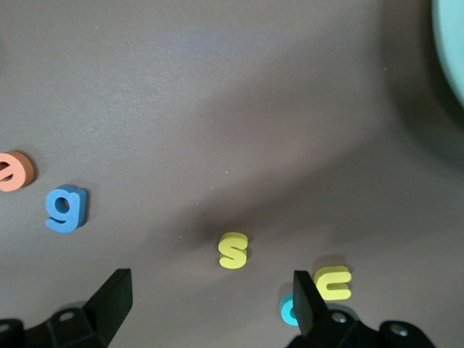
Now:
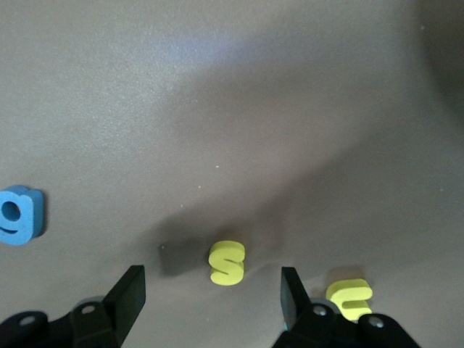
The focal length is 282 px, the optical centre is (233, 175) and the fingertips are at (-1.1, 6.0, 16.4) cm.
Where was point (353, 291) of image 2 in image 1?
[335, 275]
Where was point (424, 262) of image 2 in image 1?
[394, 252]
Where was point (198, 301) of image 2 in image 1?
[208, 282]
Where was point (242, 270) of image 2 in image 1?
[245, 256]
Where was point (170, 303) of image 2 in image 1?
[184, 284]
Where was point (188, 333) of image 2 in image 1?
[199, 310]
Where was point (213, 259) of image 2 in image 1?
[222, 246]
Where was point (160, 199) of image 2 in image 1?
[180, 197]
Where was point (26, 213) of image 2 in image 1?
[74, 207]
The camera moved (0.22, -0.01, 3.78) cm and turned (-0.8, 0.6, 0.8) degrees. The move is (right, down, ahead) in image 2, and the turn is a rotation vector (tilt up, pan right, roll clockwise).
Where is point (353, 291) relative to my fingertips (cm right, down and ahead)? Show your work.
Same point in image 1: (335, 275)
Lens distortion: small
Without the rotation = (335, 275) rotated by (0.8, -0.6, -0.8) degrees = (333, 269)
Parallax in y = 269 − 291 = -22 px
Pixels from centre = 269 − 175 = 94 px
Depth = (focal length × move down − pixels from centre × move ahead) / parallax = (282 × (-0.01) − 94 × 3.78) / (-22) = (-2.82 − 355.32) / (-22) = -358.14 / (-22) = 16.3 cm
Right of the camera = (x − centre x) × depth / focal length = (353 − 233) × 16.3 / 282 = 6.9 cm
Down from the camera = (y − centre y) × depth / focal length = (291 − 175) × 16.3 / 282 = 6.7 cm
Offset = (right, down, depth) − fingertips = (6.9, 6.7, 16.3) − (-1.1, 6.0, 16.4) = (8.0, 0.7, -0.1) cm
Between the fingers? no
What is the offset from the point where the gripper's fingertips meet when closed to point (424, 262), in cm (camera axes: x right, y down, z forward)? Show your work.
Same point in image 1: (394, 252)
Lens distortion: small
Without the rotation = (394, 252) rotated by (0.8, -0.6, -0.8) degrees = (391, 245)
Parallax in x = 391 − 424 = -33 px
Pixels from centre = 391 − 233 = 158 px
Depth = (focal length × move right − pixels from centre × move ahead) / parallax = (282 × 0.22 − 158 × 3.78) / (-33) = (62.04 − 597.24) / (-33) = -535.2 / (-33) = 16.2 cm
Right of the camera ≈ 11.1 cm
Down from the camera ≈ 5.1 cm
Offset = (right, down, depth) − fingertips = (11.1, 5.1, 16.2) − (-1.1, 6.0, 16.4) = (12.2, -0.9, -0.2) cm
Between the fingers? no
